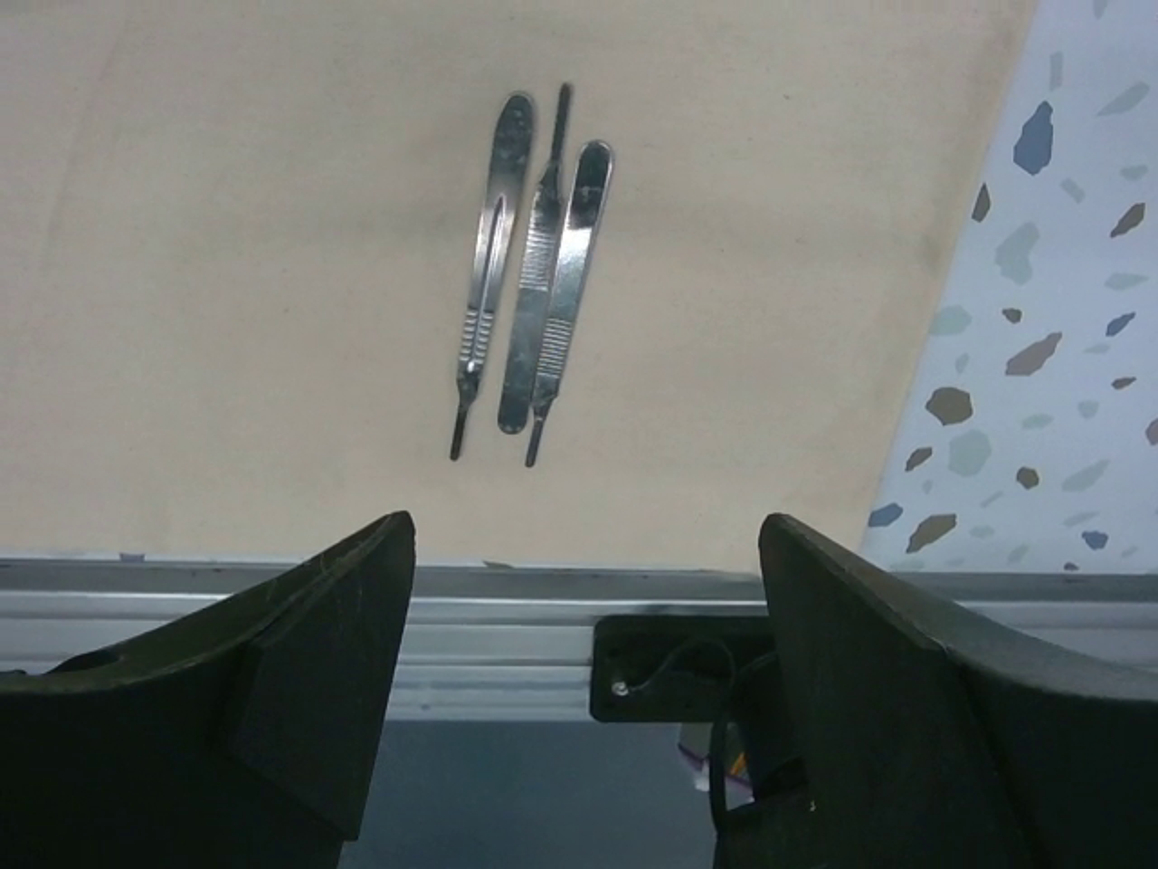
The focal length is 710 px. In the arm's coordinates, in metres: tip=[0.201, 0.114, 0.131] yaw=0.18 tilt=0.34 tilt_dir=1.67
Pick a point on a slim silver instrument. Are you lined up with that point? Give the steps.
Slim silver instrument: at (592, 172)
Spot straight below the gripper: (581, 320)
Error right in the picture ≈ 0.004 m
Error up in the picture ≈ 0.050 m
Picture right, in the arm's axes = (cos(yaw), sin(yaw)) = (cos(0.18), sin(0.18)) = (0.984, 0.179)
Picture up, in the arm's axes = (-sin(yaw), cos(yaw)) = (-0.179, 0.984)
Move = error right × picture right + error up × picture up = 0.004 × (0.984, 0.179) + 0.050 × (-0.179, 0.984) = (-0.005, 0.050) m
New position = tip + move = (0.201, 0.114) + (-0.005, 0.050) = (0.196, 0.164) m
Distance to move = √((-0.005)² + 0.050²) = 0.050 m
Lined up (within 0.02 m)? 0.050 ≥ 0.02, so no
